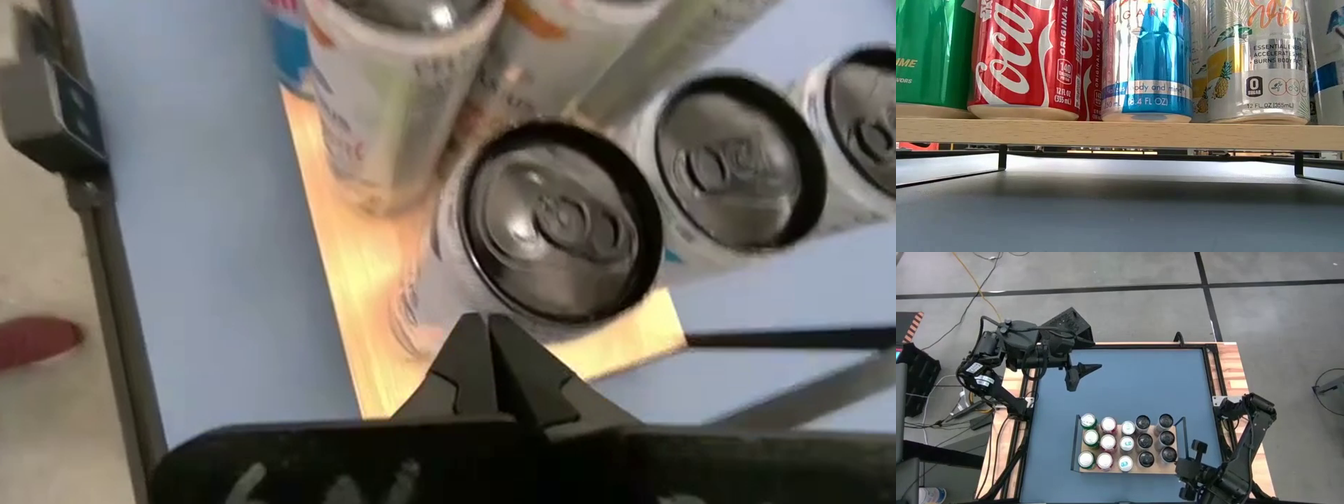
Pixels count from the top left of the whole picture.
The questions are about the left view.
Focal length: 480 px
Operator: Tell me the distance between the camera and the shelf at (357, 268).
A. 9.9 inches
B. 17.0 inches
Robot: A.
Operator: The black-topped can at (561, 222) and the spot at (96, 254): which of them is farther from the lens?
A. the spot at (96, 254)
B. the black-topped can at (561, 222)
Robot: A.
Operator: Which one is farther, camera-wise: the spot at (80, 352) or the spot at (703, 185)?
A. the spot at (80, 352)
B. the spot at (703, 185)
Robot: A.
